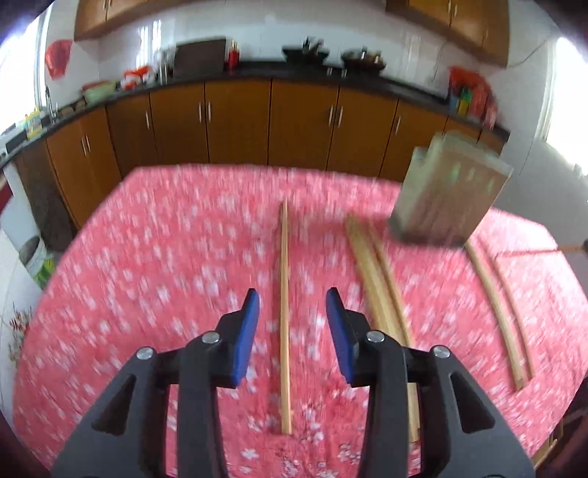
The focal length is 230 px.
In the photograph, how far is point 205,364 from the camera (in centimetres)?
6.1

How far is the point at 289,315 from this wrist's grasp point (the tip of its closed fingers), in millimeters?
64

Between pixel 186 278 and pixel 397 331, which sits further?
pixel 186 278

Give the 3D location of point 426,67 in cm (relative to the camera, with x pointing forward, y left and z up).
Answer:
(126.1, -115.8, 149.6)

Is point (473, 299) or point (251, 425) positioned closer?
point (251, 425)

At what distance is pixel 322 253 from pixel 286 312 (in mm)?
82

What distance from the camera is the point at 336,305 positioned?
0.099 m

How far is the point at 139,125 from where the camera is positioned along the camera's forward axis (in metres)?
1.069

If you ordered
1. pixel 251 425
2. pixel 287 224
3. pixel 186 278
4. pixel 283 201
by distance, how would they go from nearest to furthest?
pixel 251 425, pixel 186 278, pixel 287 224, pixel 283 201

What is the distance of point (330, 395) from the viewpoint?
13.9 cm

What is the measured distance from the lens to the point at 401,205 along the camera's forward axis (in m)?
0.263

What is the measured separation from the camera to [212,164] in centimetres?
133.7

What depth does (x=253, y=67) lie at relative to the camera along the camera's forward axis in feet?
4.278

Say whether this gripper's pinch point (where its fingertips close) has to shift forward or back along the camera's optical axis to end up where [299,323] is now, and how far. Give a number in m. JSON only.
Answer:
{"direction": "forward", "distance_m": 0.052}

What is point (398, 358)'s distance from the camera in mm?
63

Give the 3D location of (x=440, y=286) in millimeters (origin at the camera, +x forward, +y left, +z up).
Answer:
(221, -173, -55)

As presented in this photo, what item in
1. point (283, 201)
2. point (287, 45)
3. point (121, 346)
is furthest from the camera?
point (287, 45)

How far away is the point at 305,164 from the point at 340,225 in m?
1.195

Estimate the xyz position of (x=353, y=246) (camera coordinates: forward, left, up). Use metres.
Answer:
(0.254, -0.070, -0.008)

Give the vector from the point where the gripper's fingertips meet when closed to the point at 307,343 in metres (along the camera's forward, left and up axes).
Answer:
(0.039, -0.011, -0.049)

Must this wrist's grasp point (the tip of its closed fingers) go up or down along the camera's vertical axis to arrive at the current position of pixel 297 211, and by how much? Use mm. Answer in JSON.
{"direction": "up", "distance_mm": 73}

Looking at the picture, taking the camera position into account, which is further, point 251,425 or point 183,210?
point 183,210

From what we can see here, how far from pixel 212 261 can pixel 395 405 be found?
8.26 inches

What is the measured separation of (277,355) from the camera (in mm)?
160

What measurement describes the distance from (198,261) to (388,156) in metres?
1.461

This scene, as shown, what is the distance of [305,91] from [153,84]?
994 mm

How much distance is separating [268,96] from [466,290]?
1.259 meters
